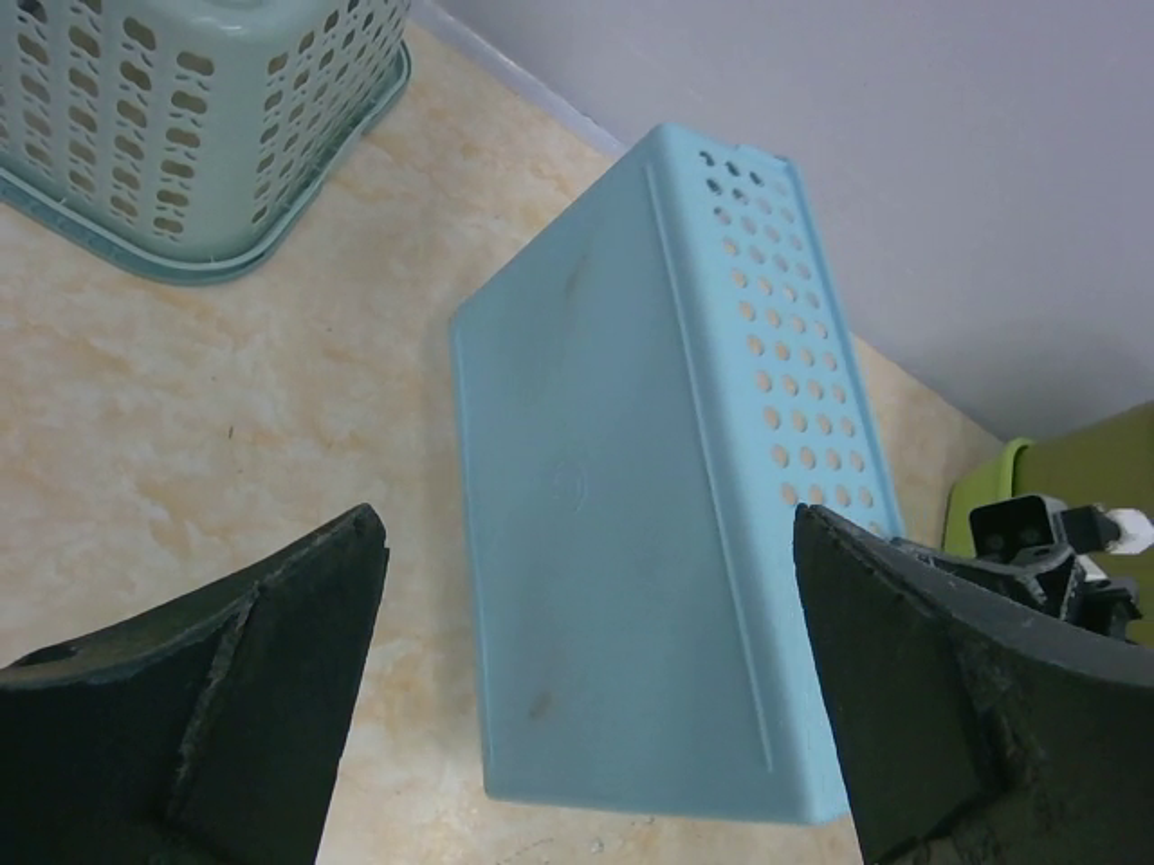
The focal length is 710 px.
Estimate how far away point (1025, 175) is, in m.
0.581
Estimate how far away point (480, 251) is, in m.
0.537
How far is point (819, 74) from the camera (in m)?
0.555
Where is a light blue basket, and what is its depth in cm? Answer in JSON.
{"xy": [659, 386], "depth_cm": 28.9}
